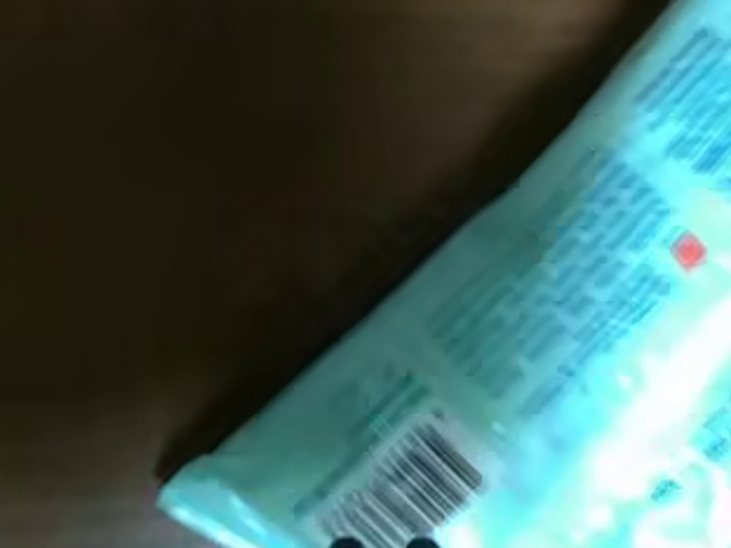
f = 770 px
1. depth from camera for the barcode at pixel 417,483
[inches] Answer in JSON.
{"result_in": 5}
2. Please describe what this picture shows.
The picture shows a blurry close-up of a pale blue-green packet with printed text and a barcode, lying diagonally on a dark brown surface.
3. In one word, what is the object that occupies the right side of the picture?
Packet
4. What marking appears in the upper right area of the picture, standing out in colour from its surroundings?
It is a small red mark, roughly diamond-shaped as seen in the picture.
